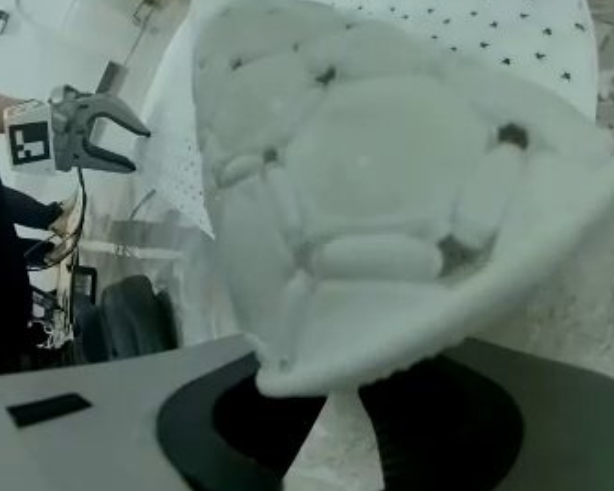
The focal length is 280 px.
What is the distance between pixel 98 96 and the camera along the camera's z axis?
0.318m

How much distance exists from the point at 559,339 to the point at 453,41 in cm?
13.3

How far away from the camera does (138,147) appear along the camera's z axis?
16.27 inches

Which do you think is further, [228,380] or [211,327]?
[211,327]

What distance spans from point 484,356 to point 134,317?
231mm

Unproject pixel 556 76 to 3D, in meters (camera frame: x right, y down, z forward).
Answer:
(0.092, -0.058, 0.065)

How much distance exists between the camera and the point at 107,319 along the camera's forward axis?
0.212 m

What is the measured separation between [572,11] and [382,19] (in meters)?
0.101

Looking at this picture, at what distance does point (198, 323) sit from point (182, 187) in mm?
132

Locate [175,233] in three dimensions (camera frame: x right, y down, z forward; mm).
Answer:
(-128, -8, 264)

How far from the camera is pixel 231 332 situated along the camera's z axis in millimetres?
186

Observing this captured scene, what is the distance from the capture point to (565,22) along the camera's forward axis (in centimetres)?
5.9

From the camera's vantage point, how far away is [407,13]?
110 mm

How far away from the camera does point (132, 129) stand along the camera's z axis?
0.362m

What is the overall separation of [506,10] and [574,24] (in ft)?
0.105

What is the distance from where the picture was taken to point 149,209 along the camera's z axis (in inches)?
13.05

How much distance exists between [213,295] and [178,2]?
986 millimetres

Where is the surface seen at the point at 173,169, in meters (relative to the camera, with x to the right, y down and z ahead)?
(-0.152, -0.080, 0.293)

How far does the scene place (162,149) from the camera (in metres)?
0.334
